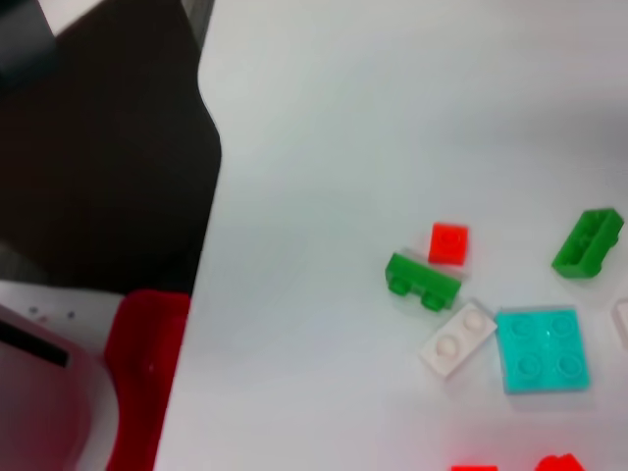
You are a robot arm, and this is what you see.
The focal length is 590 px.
Check whether the teal block at pixel (542, 348) measures more than 0.05 meters from side to side.

Nope.

Tell me how long the green block at pixel (594, 235) is, end to end.

~0.034 meters.

What's the 3D distance the teal block at pixel (542, 348) to the green block at pixel (594, 235)?

~0.055 meters.

What's the z-distance of the green block at pixel (594, 235) from the camera?

~0.256 meters.

